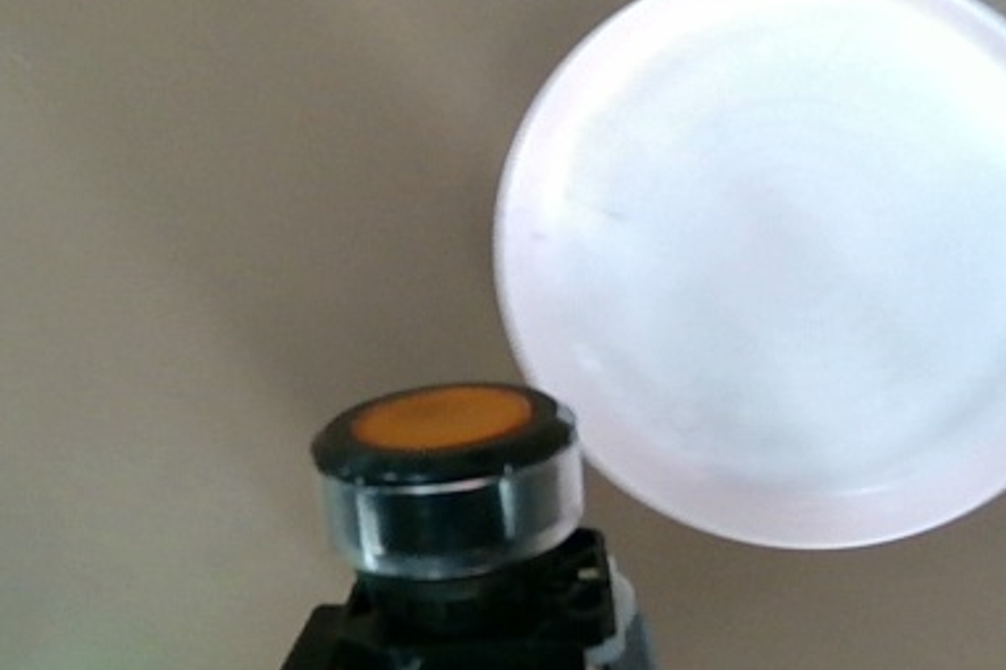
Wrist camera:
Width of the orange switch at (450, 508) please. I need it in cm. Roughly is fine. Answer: around 3 centimetres
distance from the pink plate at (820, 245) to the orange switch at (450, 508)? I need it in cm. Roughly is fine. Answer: around 22 centimetres
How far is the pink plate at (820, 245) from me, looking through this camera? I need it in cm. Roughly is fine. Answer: around 32 centimetres
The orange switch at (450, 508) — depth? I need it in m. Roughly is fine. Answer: around 0.12 metres
